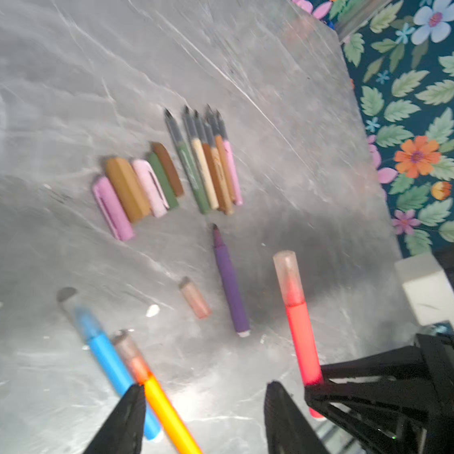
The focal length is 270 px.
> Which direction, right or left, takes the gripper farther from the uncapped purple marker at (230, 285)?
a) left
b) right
a
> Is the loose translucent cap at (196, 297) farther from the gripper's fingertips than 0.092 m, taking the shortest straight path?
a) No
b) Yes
b
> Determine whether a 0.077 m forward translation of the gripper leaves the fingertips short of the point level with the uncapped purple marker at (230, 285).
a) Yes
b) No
a
